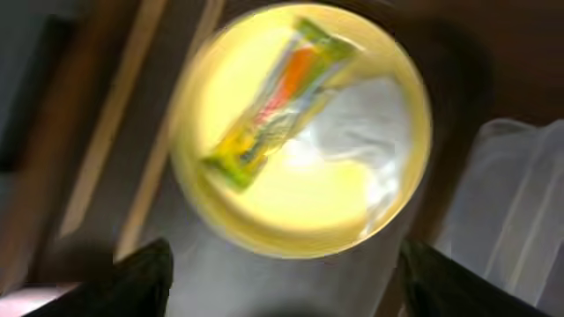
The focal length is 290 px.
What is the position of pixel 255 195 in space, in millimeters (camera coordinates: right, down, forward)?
(-20, 31, 236)

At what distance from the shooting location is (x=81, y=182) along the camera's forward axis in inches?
10.43

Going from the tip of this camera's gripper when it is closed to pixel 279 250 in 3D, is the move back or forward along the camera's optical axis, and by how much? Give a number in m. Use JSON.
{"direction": "forward", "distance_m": 0.126}

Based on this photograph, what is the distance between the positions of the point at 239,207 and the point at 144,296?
0.498 feet

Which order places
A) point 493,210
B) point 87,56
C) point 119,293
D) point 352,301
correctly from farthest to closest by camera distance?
point 87,56, point 352,301, point 493,210, point 119,293

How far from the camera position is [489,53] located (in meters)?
0.213

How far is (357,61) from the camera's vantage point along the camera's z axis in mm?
223

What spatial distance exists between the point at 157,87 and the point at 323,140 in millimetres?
155

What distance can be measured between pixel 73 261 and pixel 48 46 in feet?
0.637

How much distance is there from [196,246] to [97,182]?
111mm

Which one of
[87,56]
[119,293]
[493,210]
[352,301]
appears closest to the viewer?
[119,293]

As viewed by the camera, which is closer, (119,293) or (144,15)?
(119,293)

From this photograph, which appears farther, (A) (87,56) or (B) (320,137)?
(A) (87,56)

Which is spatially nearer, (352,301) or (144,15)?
(352,301)

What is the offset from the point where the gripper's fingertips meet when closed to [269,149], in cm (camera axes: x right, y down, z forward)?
(-0.8, -4.2, 14.2)

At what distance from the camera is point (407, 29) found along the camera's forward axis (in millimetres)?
221

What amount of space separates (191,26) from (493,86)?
0.249m

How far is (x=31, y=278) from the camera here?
269mm

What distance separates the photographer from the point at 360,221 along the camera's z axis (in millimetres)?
218

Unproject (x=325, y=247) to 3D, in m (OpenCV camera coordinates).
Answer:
(0.035, 0.069, 0.217)

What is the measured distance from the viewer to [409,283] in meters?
0.086

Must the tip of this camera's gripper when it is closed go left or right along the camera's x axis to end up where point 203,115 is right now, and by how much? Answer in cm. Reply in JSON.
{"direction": "left", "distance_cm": 6.2}

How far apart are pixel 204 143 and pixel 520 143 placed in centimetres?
23.4

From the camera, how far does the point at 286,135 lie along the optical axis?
0.236 metres

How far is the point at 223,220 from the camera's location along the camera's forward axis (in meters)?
0.226

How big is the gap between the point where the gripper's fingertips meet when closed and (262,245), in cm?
13.4

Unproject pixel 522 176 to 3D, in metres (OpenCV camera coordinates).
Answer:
(0.169, 0.013, 0.197)
